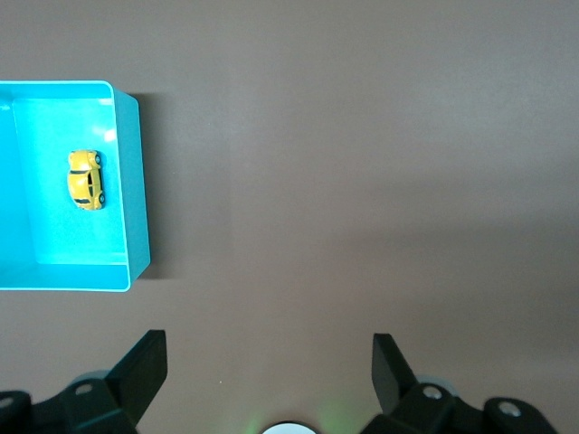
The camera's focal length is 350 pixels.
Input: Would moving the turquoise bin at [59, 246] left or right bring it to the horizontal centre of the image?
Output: right
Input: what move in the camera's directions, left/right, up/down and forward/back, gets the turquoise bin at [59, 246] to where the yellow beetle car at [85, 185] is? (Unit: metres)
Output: right by 0.086, up by 0.107, back by 0.061
